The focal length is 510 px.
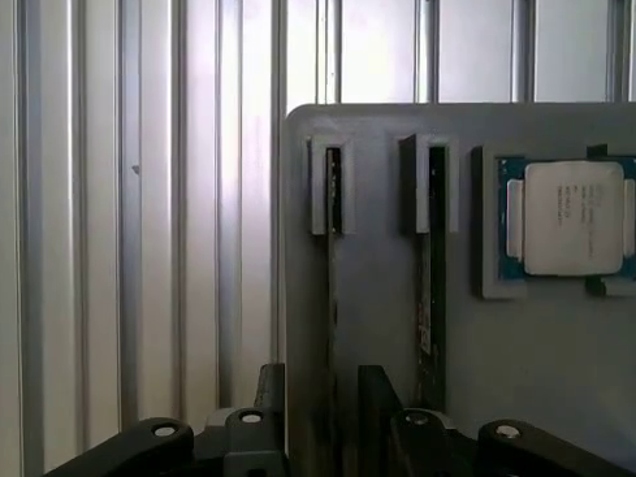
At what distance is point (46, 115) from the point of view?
0.199 meters

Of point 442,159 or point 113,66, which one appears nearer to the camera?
point 442,159

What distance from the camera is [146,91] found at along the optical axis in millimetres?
203

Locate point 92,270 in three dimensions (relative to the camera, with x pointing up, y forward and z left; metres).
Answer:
(-0.013, 0.205, 0.092)

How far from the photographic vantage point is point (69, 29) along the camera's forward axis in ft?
0.650

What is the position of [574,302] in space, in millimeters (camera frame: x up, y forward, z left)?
(-25, 211, -102)

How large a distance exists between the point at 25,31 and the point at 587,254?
23.8 cm

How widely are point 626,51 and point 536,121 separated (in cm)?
5.3

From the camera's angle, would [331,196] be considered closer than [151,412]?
Yes

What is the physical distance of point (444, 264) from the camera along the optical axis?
0.590 ft

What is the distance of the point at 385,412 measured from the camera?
12.0cm

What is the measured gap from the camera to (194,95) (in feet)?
0.672

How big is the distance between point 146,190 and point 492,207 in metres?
0.136

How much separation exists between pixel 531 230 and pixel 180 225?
13.6 cm

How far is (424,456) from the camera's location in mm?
93

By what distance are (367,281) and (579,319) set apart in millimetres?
87

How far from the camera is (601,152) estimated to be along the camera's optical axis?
0.201 m

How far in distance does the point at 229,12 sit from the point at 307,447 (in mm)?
179

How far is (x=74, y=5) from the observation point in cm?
19.8

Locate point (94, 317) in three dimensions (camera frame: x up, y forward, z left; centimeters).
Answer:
(-3.3, 20.6, 9.2)

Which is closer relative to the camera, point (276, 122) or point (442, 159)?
point (442, 159)
